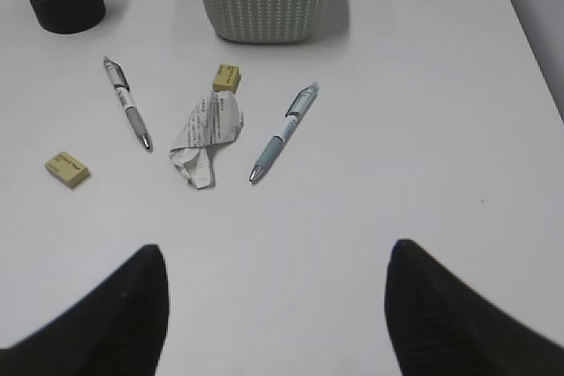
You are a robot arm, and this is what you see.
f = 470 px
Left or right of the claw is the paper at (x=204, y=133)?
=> That's left.
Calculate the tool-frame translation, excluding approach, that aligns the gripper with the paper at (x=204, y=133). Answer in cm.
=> It's 6.1 cm to the left and 6.2 cm down in the gripper's frame.
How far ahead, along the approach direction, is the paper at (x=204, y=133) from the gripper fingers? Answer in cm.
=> Still 29.8 cm.
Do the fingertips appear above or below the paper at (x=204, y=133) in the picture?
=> In the picture, the fingertips are below the paper at (x=204, y=133).
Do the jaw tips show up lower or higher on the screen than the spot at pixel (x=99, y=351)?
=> The jaw tips are higher in the shot.
